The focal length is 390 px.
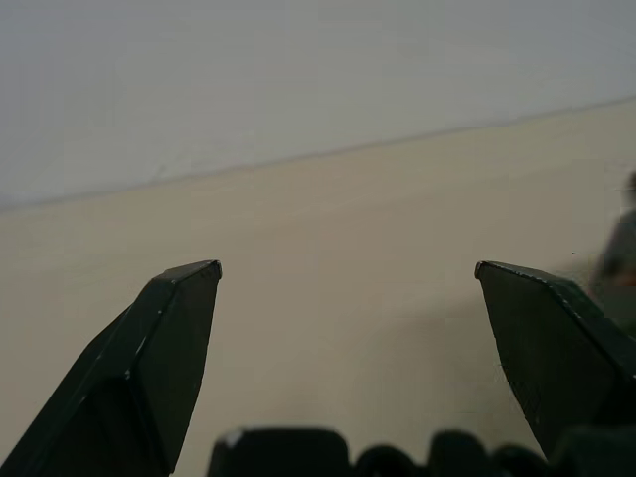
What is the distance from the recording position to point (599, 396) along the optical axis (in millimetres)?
60

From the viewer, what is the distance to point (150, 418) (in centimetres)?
6.3

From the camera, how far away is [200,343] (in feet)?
0.276

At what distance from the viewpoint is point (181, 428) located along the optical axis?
7.3 centimetres

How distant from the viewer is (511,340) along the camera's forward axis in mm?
84

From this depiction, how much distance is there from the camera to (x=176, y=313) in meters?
0.072

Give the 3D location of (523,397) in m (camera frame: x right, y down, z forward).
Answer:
(0.042, 0.032, 0.079)

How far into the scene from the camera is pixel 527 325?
0.079m

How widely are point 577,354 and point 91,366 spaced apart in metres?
0.078

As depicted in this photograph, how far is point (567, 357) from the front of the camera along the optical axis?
6.7 centimetres

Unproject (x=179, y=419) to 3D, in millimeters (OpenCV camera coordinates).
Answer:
(-26, 33, 72)

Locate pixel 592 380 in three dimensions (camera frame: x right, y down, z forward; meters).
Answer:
(0.044, 0.022, 0.062)

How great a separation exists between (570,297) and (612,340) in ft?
0.034

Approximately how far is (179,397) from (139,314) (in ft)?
0.058

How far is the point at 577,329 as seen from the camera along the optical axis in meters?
0.066
